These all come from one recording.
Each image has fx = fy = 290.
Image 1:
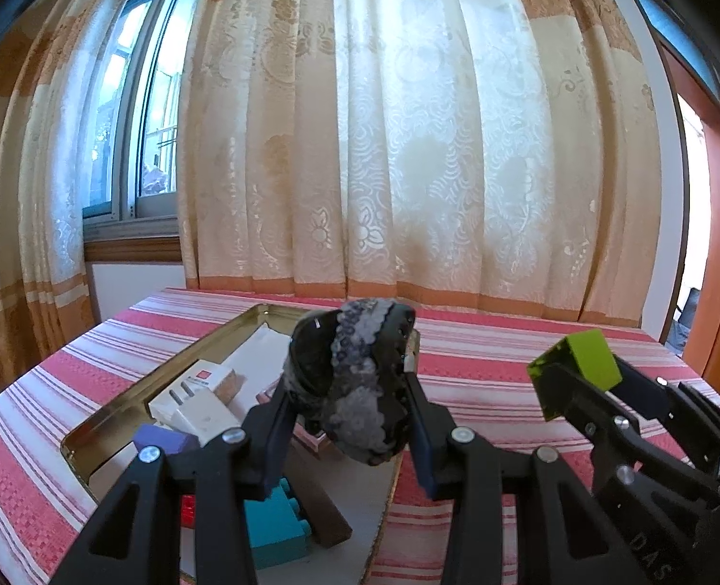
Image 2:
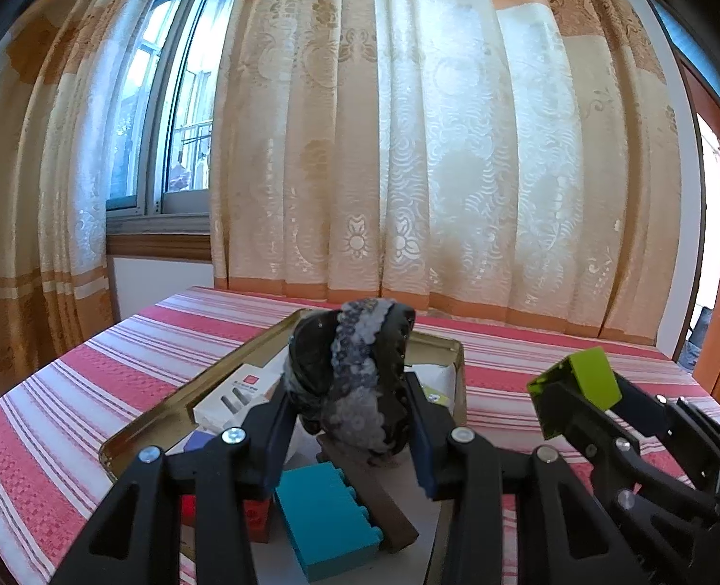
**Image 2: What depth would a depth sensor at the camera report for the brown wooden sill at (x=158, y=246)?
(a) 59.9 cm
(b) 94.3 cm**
(a) 59.9 cm

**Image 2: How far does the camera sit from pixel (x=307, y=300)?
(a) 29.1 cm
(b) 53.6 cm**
(b) 53.6 cm

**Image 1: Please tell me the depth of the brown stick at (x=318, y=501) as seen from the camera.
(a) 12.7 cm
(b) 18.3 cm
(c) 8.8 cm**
(a) 12.7 cm

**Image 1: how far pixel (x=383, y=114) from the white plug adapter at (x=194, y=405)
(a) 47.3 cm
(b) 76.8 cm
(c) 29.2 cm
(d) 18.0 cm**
(a) 47.3 cm

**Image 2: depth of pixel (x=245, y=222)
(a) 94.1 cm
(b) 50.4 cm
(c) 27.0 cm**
(b) 50.4 cm

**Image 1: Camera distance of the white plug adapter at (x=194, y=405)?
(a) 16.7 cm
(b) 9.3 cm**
(a) 16.7 cm

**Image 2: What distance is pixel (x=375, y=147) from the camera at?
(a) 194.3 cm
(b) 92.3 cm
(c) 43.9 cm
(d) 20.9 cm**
(c) 43.9 cm

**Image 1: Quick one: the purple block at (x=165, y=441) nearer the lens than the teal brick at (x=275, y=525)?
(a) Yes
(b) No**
(b) No

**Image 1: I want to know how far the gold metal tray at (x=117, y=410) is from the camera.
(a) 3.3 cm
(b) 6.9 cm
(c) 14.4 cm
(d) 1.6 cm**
(c) 14.4 cm

